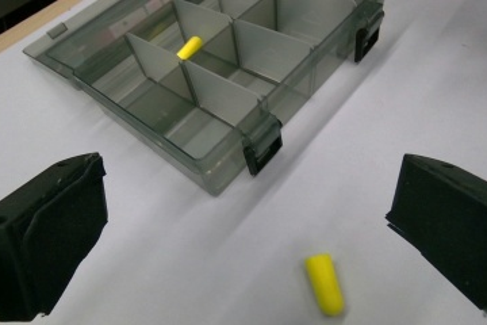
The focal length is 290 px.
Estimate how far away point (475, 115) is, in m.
0.17
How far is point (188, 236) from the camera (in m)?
0.16
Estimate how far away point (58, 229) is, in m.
0.07
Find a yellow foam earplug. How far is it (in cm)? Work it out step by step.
Position in the image: (318, 263)
Edges: (313, 288), (337, 282)
Span in pixels = √((337 − 313)² + (288 − 282)²) = 25 px
Real span ≈ 1.1 cm
Distance from the camera = focal length × real span ÷ span in pixels = 290 × 1.1 ÷ 25 = 12.8 cm
